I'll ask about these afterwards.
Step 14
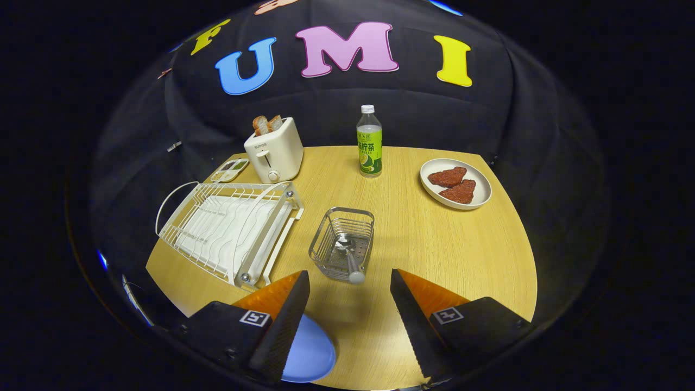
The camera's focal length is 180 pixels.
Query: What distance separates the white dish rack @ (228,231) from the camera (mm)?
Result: 360 millimetres
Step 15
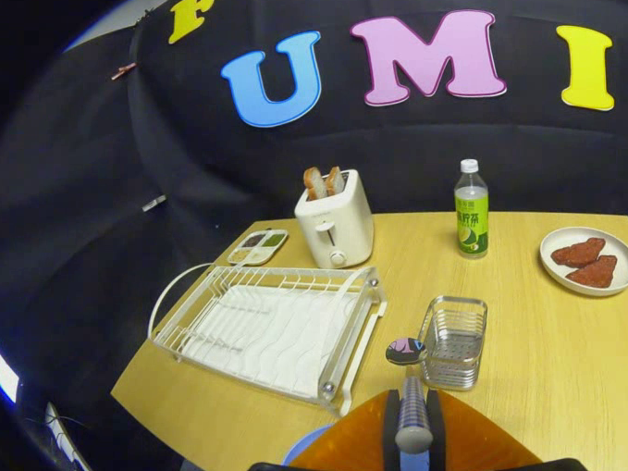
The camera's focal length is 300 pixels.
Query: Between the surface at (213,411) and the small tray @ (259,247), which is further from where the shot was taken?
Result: the small tray @ (259,247)
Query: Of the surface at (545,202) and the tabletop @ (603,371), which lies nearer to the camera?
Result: the tabletop @ (603,371)
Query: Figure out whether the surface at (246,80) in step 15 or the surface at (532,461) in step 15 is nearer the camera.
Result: the surface at (532,461) in step 15
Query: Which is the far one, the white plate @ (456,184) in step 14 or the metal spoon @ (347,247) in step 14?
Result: the white plate
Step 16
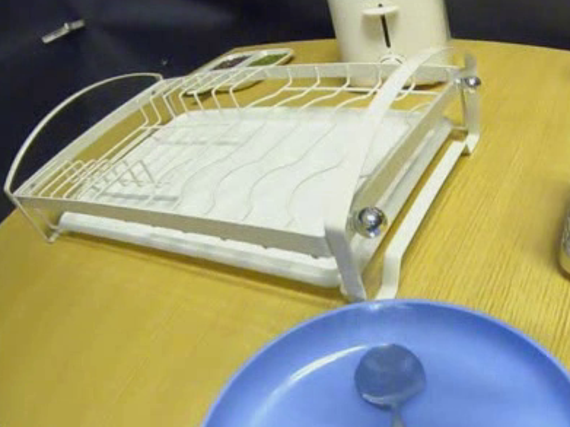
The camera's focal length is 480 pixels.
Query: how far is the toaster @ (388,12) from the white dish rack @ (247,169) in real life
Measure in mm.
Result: 236 millimetres
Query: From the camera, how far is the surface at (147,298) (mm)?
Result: 369 millimetres
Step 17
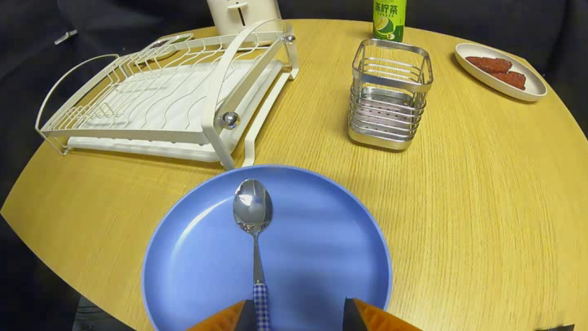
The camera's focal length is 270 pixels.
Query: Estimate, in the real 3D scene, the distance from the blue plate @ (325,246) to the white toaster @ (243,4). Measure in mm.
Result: 472 millimetres
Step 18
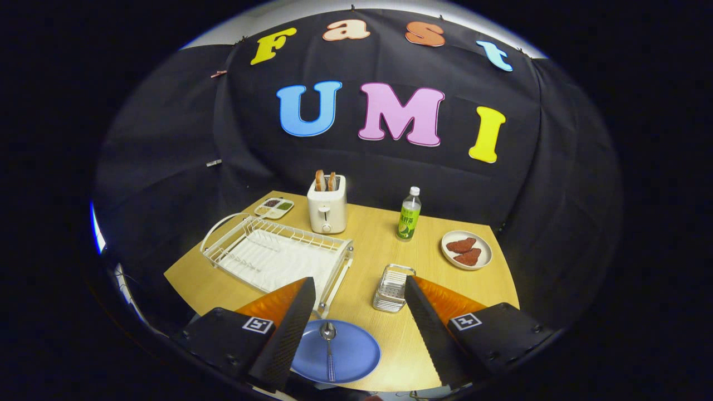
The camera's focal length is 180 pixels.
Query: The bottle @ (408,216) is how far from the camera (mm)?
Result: 564 millimetres
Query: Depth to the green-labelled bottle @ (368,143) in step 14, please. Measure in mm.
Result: 400 millimetres
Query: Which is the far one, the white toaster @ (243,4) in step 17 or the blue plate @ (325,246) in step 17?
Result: the white toaster
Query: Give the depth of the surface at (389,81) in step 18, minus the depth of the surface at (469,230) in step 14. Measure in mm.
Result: 281 millimetres
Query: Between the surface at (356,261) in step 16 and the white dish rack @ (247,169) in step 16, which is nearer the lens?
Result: the surface at (356,261) in step 16
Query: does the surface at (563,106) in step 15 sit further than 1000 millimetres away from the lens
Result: no
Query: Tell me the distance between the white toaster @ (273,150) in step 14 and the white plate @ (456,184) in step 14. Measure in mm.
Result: 481 millimetres
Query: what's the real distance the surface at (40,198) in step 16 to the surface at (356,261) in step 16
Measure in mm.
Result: 344 millimetres
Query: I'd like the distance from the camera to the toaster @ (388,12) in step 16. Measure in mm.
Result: 457 millimetres
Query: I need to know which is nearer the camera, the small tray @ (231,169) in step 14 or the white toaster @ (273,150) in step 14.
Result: the white toaster
